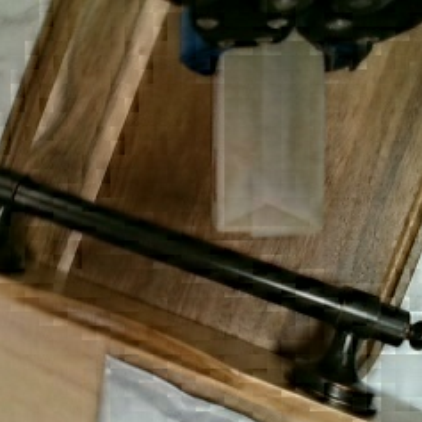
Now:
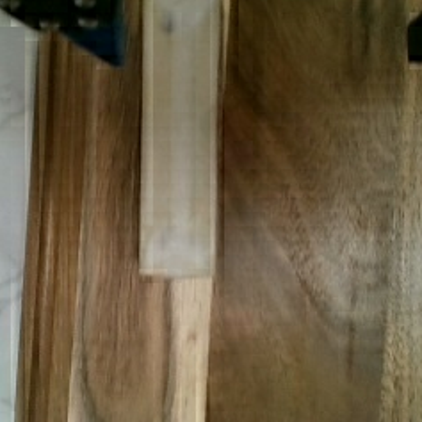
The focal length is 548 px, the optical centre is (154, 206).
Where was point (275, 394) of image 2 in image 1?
[175, 92]
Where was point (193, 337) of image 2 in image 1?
[139, 51]
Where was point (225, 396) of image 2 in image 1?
[147, 88]
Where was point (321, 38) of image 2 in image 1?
out of view
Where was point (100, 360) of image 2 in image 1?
[82, 54]
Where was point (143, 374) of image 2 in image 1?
[104, 67]
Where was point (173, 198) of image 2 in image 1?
out of view
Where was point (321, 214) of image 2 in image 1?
out of view
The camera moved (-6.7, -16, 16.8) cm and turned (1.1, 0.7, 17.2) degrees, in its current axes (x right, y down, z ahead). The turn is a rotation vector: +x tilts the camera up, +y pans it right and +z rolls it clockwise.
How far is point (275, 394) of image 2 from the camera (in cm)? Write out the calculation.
Same point in image 1: (175, 92)
Lens distortion: small
With the camera's turn undone = (175, 92) rotated by (-1.1, -0.7, -17.2) degrees = (135, 103)
Disparity in y = 103 - 394 = -291 px
Pixels from centre = 103 - 206 = -103 px
Depth = (focal length × move down - pixels from centre × move ahead) / disparity = (548 × (-16) - (-103) × 16.8) / (-291) = (-8768 - (-1730.4)) / (-291) = -7037.6 / (-291) = 24.2 cm
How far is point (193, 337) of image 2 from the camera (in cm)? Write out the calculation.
Same point in image 1: (139, 51)
Lens distortion: small
With the camera's turn undone = (139, 51) rotated by (-1.1, -0.7, -17.2) degrees = (89, 74)
Disparity in y = 74 - 337 = -263 px
Pixels from centre = 74 - 206 = -132 px
Depth = (focal length × move down - pixels from centre × move ahead) / disparity = (548 × (-16) - (-132) × 16.8) / (-263) = (-8768 - (-2217.6)) / (-263) = -6550.4 / (-263) = 24.9 cm
